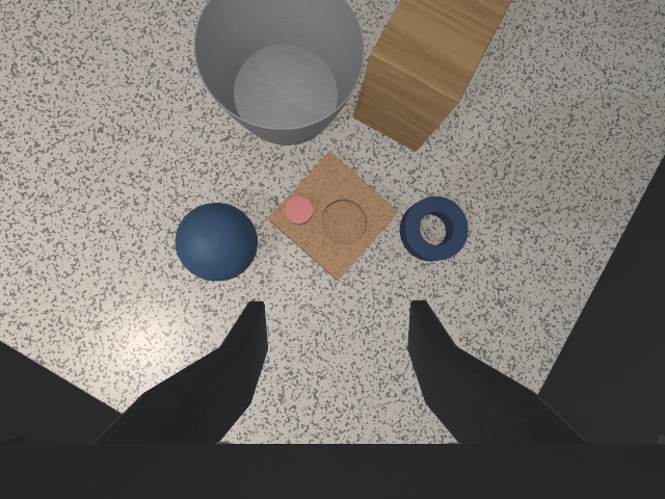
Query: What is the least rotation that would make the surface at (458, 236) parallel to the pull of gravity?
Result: 89 deg
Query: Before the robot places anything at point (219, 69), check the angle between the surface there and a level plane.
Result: 77 deg
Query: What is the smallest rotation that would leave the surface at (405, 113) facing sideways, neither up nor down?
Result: 0 deg
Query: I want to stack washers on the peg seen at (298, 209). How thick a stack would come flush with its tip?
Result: 11 mm
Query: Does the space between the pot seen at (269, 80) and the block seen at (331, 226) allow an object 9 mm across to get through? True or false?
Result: True
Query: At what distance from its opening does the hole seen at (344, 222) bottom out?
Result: 8 mm
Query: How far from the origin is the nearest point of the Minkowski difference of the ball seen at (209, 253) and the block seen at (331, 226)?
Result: 15 mm
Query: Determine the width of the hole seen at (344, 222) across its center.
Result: 42 mm
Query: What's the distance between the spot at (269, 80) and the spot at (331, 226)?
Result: 156 mm
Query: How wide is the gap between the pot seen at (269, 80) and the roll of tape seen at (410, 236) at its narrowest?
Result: 106 mm
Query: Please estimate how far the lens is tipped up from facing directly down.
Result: 6 deg
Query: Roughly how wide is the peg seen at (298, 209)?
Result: 24 mm
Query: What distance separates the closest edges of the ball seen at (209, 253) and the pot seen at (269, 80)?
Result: 65 mm
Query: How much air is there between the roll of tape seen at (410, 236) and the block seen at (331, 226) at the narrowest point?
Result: 9 mm
